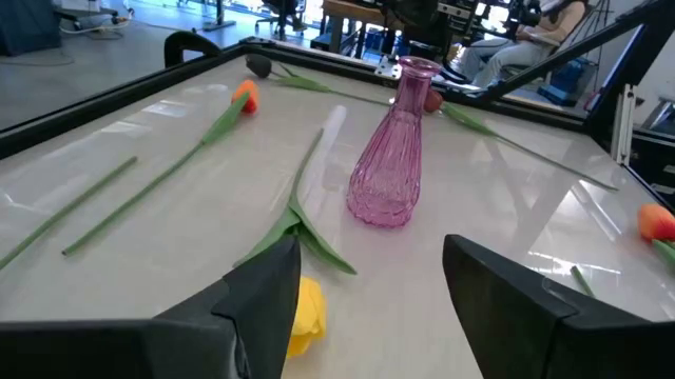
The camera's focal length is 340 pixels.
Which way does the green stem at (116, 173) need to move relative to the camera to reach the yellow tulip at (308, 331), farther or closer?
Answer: closer
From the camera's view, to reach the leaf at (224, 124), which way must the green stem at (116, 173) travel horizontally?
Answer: right
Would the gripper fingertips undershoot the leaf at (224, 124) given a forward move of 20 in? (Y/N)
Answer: N
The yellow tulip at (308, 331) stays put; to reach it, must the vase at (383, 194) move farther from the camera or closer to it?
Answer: closer
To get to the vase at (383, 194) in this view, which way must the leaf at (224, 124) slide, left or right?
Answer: right
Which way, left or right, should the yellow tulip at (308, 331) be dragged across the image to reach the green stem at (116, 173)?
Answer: left
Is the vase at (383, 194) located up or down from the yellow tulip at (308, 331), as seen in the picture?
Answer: up
